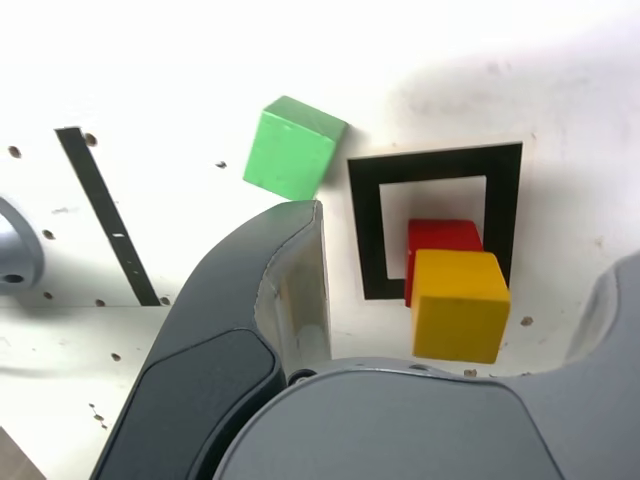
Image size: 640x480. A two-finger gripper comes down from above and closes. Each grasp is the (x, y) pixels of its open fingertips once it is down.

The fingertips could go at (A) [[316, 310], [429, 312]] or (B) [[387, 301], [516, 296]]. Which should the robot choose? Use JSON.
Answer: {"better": "B", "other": "finger_hits_object"}

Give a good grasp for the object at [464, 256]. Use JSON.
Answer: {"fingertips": [[389, 291], [513, 294]]}

